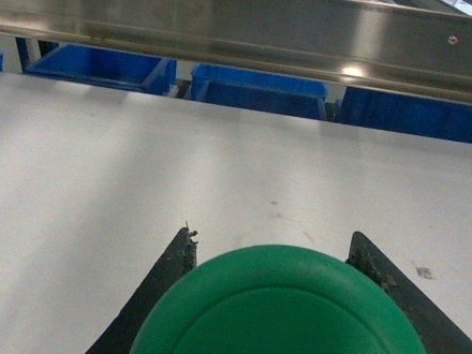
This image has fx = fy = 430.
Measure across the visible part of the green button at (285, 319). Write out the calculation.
Actual size ≈ 4.3 cm
Opposite edges: (145, 319), (408, 319)
Size in pixels = 408 - 145 = 263 px
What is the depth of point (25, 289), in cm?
34.8
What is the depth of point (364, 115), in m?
0.933
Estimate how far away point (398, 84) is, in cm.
51.9
